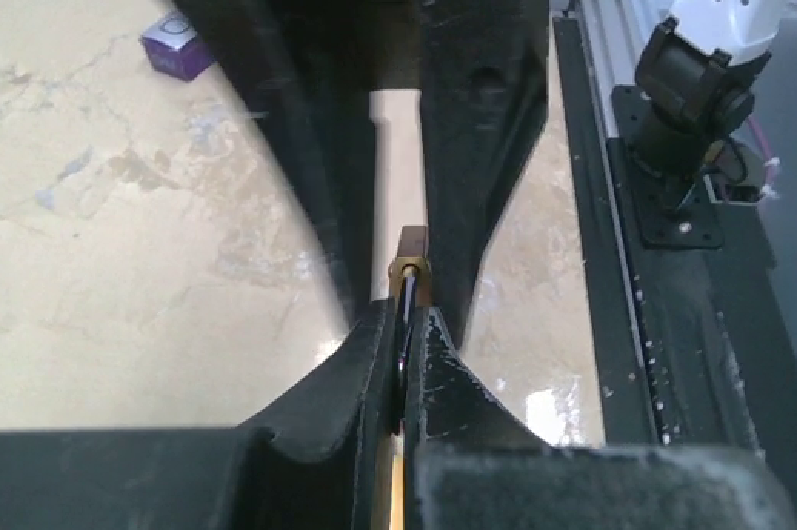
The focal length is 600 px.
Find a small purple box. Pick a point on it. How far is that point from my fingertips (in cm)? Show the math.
Where the fingertips would meet: pixel (405, 319), depth ~ 14.8 cm
Small purple box: pixel (174, 49), depth ~ 56.4 cm
Ahead = object depth - fingertip depth = 56.4 - 14.8 = 41.6 cm
Right of the fingertips ~ -24.2 cm
Down from the fingertips ~ -18.6 cm
Total distance = sqrt(ahead**2 + right**2 + down**2) = sqrt(41.6**2 + (-24.2)**2 + (-18.6)**2) = 51.6 cm
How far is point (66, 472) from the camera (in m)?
0.03
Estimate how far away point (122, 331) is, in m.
0.43
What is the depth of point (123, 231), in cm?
48.4
